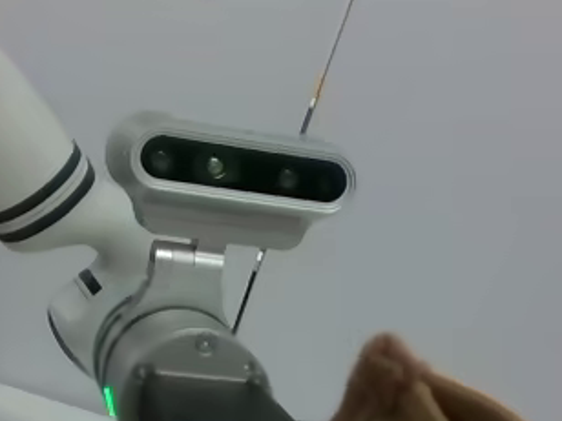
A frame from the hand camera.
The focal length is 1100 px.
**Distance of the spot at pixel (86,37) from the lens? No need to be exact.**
82 centimeters.

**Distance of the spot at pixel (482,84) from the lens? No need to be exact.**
85 centimeters.

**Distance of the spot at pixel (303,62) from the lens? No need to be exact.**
83 centimeters.

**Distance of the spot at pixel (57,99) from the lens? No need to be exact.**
83 centimeters.

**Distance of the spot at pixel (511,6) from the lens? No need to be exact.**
84 centimeters.

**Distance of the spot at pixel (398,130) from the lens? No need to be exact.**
85 centimeters.

